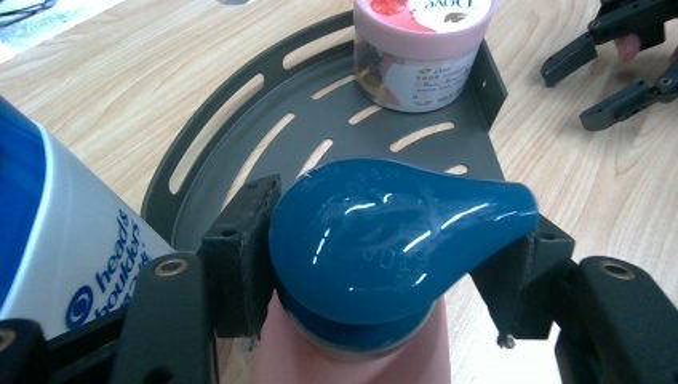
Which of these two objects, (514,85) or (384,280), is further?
(514,85)

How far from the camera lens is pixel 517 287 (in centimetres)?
7.9

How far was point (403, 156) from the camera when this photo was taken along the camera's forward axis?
25.0 centimetres

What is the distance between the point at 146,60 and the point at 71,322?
0.31 meters

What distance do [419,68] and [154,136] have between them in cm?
20.3

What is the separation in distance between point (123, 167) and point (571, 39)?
40.1 centimetres

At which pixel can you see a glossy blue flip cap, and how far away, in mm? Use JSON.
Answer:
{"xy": [382, 240], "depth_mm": 74}

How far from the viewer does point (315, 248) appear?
75 mm

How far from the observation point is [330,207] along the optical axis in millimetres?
78

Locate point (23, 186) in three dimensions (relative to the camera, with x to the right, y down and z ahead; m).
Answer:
(-0.062, -0.001, 0.067)

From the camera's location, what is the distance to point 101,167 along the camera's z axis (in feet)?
0.82

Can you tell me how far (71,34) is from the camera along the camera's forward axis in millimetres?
336

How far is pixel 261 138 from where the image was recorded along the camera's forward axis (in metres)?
0.26

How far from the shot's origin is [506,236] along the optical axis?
0.249 feet

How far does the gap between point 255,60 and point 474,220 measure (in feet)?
0.72

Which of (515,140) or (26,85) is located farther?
(26,85)

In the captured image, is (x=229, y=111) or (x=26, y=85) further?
(x=26, y=85)

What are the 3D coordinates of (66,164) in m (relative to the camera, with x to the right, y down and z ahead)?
(-0.061, -0.006, 0.077)

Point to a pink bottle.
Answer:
(352, 352)
